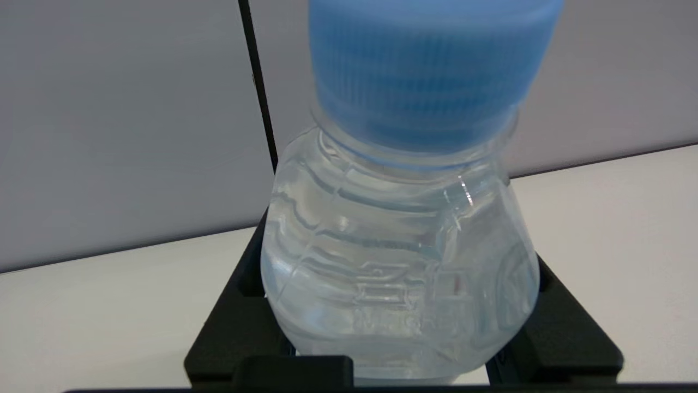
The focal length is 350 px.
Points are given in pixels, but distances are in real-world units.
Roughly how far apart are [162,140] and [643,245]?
312mm

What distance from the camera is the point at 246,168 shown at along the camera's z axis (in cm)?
20.3

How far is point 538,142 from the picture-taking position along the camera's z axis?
258mm

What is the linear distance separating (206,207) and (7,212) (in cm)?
9.7

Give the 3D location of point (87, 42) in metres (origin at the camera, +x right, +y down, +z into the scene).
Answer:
(-0.103, -0.062, 0.135)

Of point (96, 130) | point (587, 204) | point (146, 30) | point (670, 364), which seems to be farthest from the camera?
point (587, 204)

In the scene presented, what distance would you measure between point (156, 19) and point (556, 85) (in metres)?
0.22

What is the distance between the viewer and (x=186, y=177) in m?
0.20

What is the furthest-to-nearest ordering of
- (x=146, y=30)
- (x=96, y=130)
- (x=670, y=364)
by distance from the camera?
1. (x=670, y=364)
2. (x=96, y=130)
3. (x=146, y=30)

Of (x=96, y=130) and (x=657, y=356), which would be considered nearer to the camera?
(x=96, y=130)

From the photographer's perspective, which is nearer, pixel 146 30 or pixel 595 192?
pixel 146 30

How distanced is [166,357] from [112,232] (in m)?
0.09

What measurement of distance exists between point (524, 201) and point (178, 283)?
247mm

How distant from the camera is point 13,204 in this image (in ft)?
0.60

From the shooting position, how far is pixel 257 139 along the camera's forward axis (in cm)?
19.0

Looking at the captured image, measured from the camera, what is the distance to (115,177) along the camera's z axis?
0.606 feet

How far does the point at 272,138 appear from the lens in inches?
7.57

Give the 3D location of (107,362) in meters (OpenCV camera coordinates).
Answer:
(-0.130, 0.085, 0.183)

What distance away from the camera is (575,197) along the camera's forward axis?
0.27 m

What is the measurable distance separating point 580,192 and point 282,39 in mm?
249

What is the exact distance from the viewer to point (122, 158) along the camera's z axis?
0.581 ft

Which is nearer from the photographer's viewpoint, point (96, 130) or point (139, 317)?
point (96, 130)

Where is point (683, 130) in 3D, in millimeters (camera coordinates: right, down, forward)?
(278, -60, 295)
